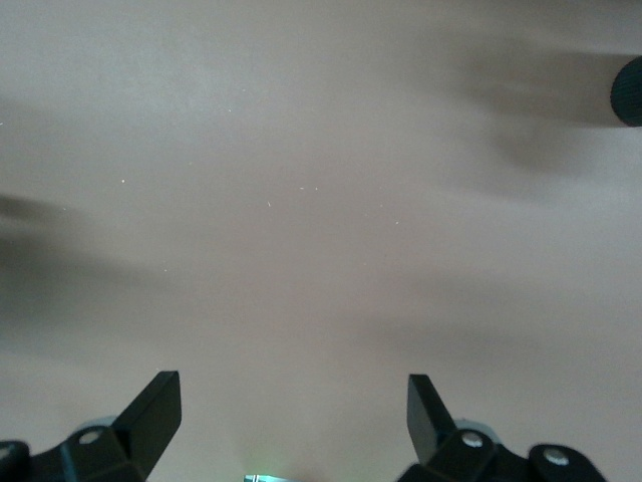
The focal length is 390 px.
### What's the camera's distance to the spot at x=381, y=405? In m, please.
roughly 0.647 metres

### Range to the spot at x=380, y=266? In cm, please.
roughly 59.9 centimetres

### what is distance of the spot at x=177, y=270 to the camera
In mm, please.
roughly 605 millimetres

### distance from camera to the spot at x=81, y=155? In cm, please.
roughly 57.1 centimetres

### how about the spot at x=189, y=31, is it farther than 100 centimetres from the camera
no

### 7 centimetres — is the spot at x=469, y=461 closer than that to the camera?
no

